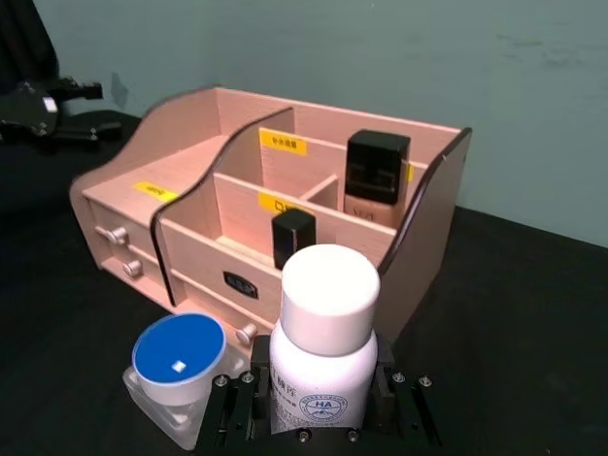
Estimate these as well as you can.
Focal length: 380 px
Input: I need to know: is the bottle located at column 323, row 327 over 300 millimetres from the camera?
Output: no
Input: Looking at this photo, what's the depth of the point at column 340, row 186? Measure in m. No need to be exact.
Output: 0.31 metres or so.
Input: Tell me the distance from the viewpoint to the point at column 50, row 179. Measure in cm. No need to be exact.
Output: Somewhere near 55 centimetres.
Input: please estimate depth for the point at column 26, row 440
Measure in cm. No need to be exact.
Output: Depth: 24 centimetres.
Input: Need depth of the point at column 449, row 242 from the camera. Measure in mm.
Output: Close to 401 millimetres.
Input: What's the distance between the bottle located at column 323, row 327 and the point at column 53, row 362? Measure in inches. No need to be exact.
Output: Looks like 10 inches.
